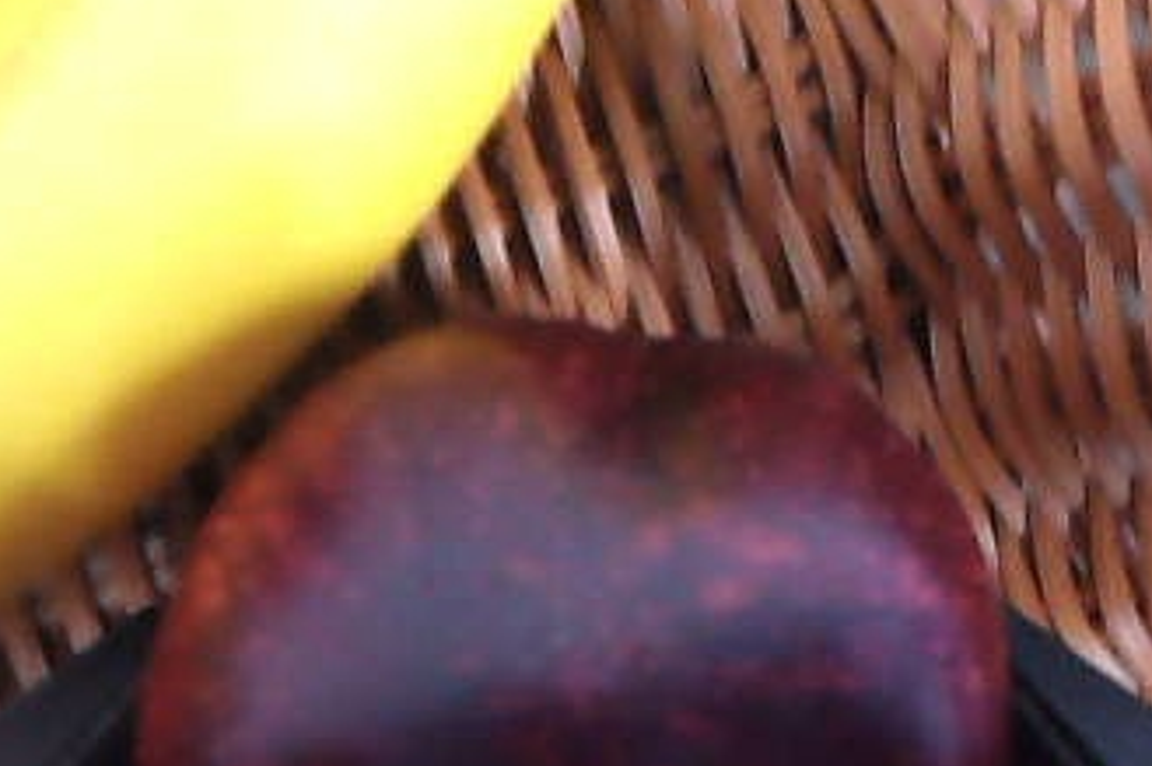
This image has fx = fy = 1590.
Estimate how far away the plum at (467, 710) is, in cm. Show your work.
Actual size ≈ 5.3 cm
Opposite edges: (141, 710), (1006, 710)
Size in pixels = 1006 - 141 = 865 px
Distance from the camera = focal length · actual size / size in pixels = 1590 · 5.3 / 865 = 9.7 cm
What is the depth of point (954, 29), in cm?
13.8
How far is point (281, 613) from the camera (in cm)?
9.4
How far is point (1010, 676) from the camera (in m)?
0.102
